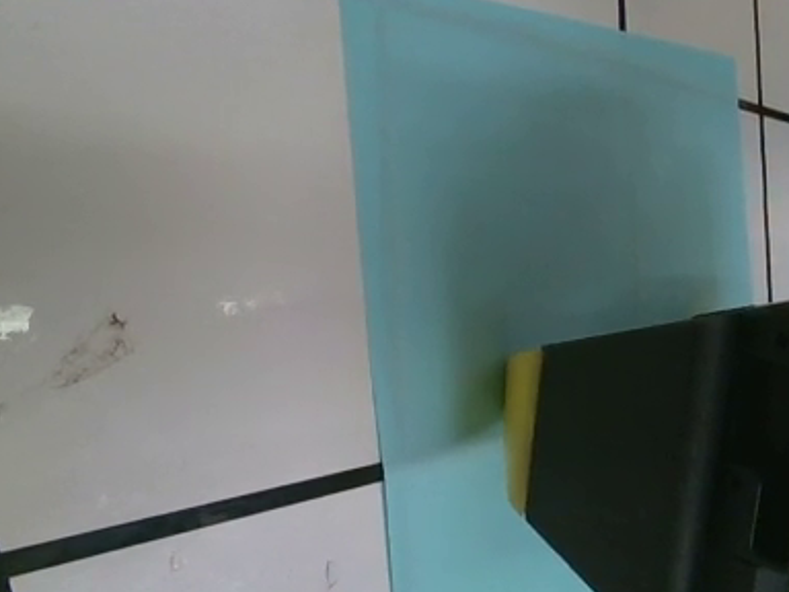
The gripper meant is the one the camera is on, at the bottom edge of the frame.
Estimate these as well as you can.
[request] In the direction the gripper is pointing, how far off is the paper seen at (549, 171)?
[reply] 13.5 centimetres
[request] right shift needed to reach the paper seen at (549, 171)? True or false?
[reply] true
